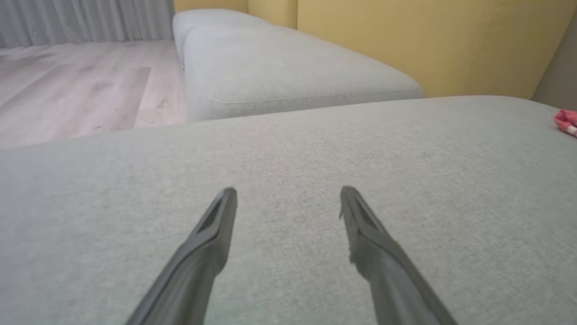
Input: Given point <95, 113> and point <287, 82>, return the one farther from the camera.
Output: Point <95, 113>
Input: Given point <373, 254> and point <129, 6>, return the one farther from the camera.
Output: Point <129, 6>
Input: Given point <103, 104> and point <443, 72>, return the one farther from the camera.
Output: Point <103, 104>
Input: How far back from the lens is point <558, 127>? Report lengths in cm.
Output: 34.3 cm
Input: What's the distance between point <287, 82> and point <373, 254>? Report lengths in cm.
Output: 52.2 cm
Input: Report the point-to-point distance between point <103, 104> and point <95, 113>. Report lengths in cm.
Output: 11.8 cm
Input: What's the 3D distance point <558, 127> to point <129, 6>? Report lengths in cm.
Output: 361.1 cm
